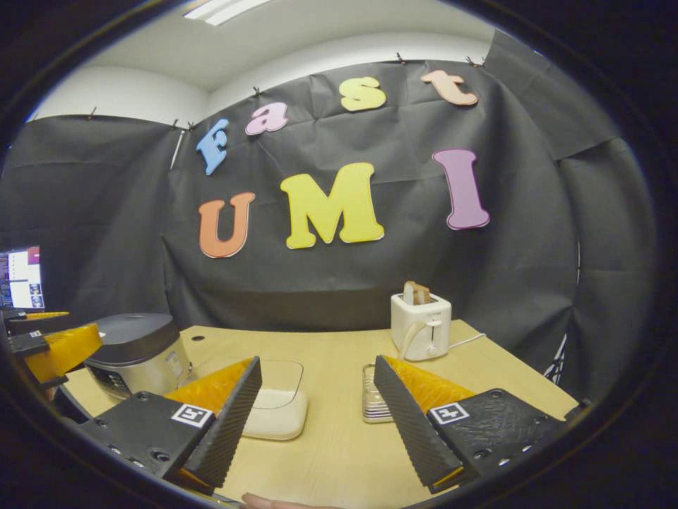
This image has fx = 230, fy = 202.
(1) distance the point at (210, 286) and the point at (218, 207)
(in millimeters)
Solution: ~425 mm
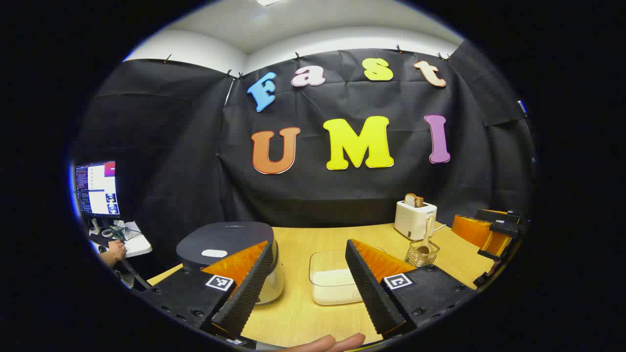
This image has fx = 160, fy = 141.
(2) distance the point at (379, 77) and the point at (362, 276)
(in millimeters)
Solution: ~983 mm
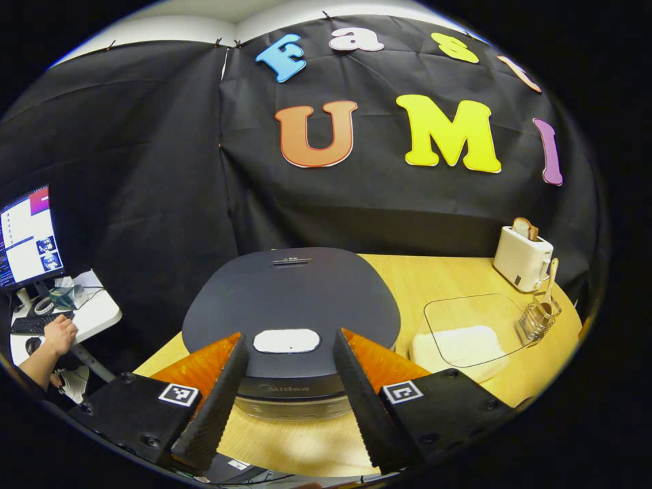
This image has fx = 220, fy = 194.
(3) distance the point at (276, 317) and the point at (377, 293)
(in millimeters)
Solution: ~98 mm
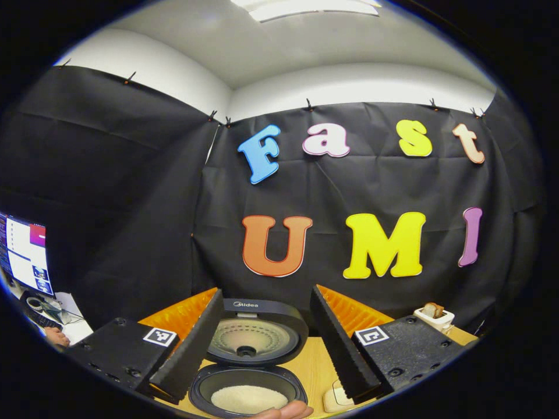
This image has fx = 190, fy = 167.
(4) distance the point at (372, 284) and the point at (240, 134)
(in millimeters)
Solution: ~1104 mm
